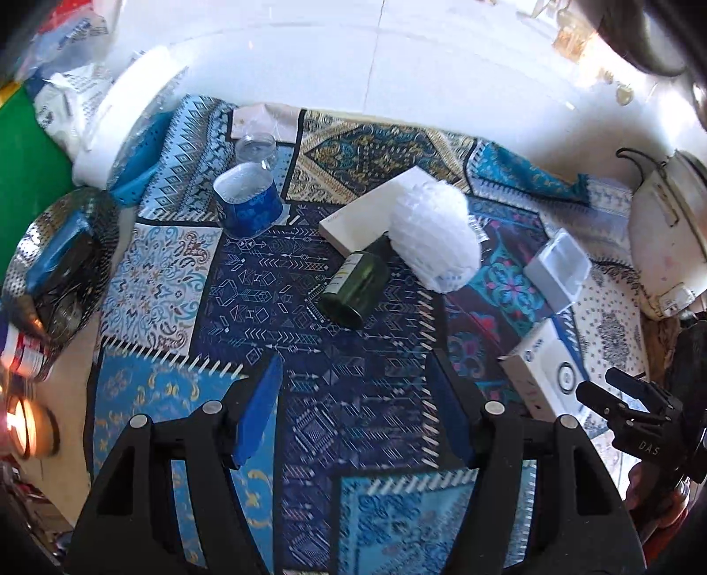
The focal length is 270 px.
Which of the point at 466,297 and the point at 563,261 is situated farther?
the point at 563,261

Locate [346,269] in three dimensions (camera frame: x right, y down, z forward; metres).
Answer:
(-0.006, -0.012, 0.207)

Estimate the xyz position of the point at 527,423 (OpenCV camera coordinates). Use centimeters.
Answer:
(5.4, 4.3, 6.4)

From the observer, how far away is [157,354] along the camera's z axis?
183 millimetres

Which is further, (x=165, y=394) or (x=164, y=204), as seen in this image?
(x=164, y=204)

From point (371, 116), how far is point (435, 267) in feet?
0.777

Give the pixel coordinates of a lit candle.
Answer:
[22,429]

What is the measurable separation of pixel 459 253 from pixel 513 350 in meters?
0.113

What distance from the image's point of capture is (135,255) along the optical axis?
222 millimetres

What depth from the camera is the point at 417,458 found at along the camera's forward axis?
17.6cm

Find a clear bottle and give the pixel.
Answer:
(256, 151)

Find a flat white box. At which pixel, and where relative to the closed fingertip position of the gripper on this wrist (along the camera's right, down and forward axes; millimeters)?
(376,212), offset (22, -106, 130)

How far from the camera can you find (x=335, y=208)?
0.914ft

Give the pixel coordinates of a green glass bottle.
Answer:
(354,288)

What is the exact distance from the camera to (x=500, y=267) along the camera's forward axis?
0.273 m

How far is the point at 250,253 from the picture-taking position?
24.1 centimetres

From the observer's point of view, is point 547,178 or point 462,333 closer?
point 462,333

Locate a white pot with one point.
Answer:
(663, 230)

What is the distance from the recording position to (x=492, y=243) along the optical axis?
0.288m

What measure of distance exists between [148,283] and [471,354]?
12.38 inches

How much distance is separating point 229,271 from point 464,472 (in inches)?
10.63

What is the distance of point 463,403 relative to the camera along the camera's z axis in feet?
0.245

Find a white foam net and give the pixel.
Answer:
(435, 235)
